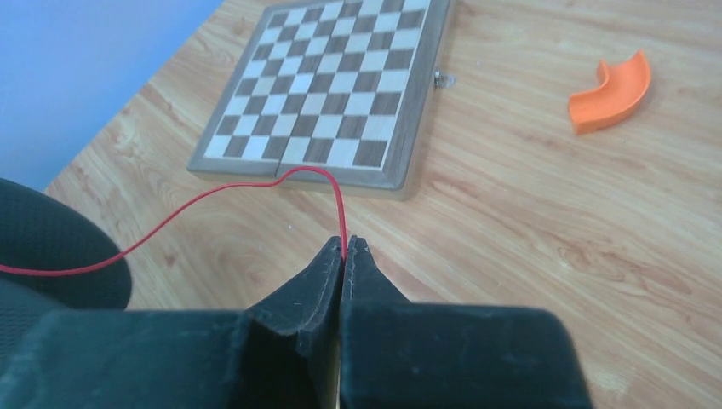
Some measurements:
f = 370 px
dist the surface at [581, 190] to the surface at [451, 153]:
11.6 centimeters
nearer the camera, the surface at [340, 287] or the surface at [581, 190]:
The surface at [340, 287]
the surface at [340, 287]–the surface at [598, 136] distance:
31.5 centimeters
